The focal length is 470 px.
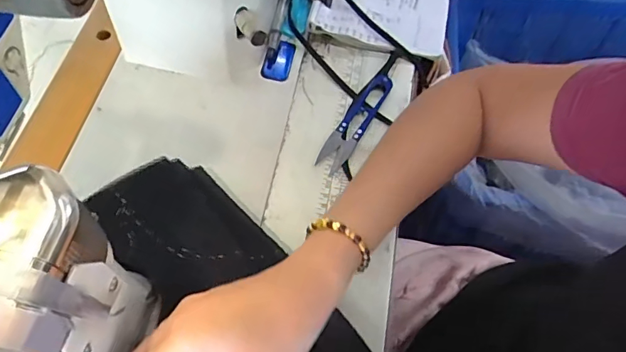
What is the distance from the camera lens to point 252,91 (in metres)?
0.475

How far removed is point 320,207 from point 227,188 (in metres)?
0.085

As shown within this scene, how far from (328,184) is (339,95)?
107 mm

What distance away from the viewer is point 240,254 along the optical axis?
0.355m

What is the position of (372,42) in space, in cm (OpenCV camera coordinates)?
(6.5, -14.4, 50.6)

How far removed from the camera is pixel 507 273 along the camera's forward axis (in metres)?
0.549

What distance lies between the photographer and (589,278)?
20.01 inches

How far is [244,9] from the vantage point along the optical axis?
1.328 ft

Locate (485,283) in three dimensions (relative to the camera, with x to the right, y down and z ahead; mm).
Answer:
(204, 128, 551)

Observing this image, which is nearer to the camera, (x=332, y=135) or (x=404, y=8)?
(x=332, y=135)

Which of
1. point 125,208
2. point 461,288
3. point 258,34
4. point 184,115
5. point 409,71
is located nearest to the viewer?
point 125,208

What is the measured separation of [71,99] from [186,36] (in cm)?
14.4

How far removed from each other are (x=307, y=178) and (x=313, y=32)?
0.586ft

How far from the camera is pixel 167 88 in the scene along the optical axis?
1.500 ft

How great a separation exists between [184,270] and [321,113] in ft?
0.686

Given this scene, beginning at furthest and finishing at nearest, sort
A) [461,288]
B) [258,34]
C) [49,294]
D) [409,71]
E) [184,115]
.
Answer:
1. [461,288]
2. [409,71]
3. [184,115]
4. [258,34]
5. [49,294]

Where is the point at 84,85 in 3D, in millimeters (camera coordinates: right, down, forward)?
(-234, -93, 480)

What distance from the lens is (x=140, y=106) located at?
0.445 metres

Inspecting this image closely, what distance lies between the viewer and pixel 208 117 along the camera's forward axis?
0.449 m

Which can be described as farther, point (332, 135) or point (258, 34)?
point (332, 135)

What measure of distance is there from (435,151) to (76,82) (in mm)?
364

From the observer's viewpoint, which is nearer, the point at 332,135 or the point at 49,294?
the point at 49,294

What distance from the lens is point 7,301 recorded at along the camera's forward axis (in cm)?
18.0
